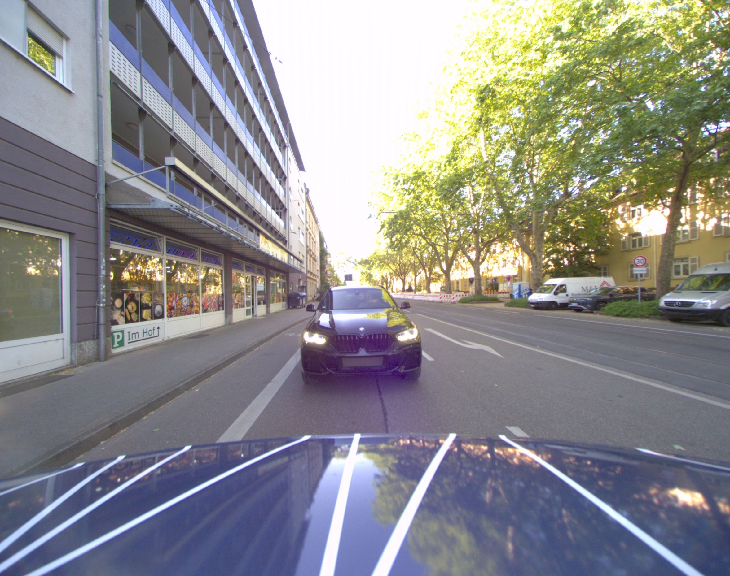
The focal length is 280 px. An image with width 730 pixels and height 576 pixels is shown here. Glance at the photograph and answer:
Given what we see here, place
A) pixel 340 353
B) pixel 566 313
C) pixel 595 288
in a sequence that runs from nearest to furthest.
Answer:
pixel 340 353
pixel 566 313
pixel 595 288

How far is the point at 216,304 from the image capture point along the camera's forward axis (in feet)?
36.0

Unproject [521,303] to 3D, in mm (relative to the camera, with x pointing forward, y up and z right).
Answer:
(23926, -1288, 13037)

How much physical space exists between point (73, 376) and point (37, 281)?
176 cm

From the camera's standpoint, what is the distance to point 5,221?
158 inches

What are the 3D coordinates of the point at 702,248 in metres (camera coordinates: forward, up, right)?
(22.86, 3.11, 26.39)

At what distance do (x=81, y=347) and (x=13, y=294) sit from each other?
1390 millimetres

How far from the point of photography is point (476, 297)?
34.3 metres

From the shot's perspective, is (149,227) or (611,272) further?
(611,272)

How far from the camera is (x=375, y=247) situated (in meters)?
72.7

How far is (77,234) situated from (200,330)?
5.16 m

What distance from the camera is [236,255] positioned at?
12584 mm

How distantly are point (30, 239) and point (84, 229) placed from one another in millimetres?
897

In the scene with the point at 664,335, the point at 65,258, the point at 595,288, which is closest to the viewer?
the point at 65,258

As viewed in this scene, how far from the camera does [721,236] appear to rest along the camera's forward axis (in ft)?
71.2

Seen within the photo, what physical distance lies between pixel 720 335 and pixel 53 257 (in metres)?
18.5

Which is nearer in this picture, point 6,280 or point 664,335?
point 6,280

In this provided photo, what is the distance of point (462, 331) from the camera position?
11230 mm

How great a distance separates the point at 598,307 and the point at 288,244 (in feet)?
74.5

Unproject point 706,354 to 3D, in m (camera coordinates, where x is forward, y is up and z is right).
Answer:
(6.75, -1.56, 7.93)

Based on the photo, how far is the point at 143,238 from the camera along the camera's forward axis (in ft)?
23.9

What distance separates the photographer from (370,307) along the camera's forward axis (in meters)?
6.42

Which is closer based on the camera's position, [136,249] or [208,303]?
[136,249]
